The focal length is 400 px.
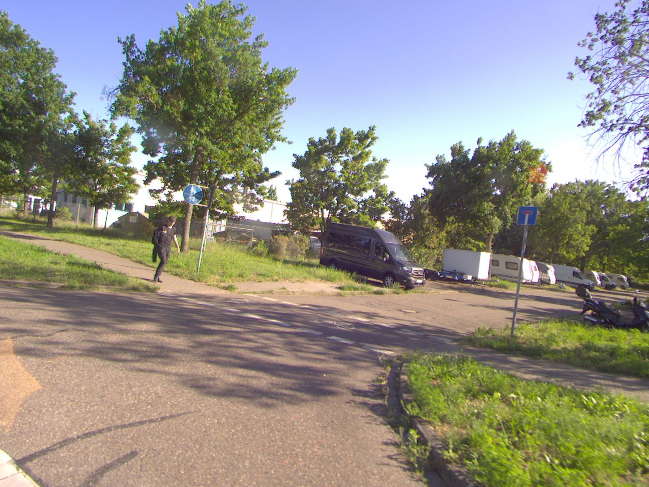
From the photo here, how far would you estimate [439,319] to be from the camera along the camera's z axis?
11575 millimetres

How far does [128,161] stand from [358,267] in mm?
22068

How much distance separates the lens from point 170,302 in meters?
8.66

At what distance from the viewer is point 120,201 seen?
30756 millimetres

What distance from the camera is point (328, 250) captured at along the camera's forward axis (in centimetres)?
2162

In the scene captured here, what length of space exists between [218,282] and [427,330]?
675cm

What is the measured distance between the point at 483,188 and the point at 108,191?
2821cm

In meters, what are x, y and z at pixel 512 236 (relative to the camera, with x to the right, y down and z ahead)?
(27.40, -0.94, 57.57)

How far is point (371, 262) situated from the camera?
19.5 meters

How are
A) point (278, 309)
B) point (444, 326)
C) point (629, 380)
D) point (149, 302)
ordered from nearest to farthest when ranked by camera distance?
point (629, 380) < point (149, 302) < point (278, 309) < point (444, 326)

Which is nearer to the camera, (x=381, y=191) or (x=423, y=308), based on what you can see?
(x=423, y=308)

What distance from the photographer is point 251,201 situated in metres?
25.8

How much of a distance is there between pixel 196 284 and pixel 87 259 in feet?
13.6

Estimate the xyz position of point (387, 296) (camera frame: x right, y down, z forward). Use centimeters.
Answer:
(255, 205, 1613)

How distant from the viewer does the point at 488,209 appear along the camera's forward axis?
2747 cm

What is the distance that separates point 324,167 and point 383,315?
19.2 meters

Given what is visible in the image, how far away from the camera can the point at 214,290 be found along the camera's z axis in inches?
461

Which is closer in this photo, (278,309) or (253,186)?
(278,309)

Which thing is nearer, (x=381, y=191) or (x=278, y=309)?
(x=278, y=309)

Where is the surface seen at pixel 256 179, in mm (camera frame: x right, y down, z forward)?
(-4537, -4112, 27275)

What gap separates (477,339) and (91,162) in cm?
2501

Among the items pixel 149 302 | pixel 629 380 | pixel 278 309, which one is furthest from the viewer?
pixel 278 309

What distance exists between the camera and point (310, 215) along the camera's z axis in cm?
2488
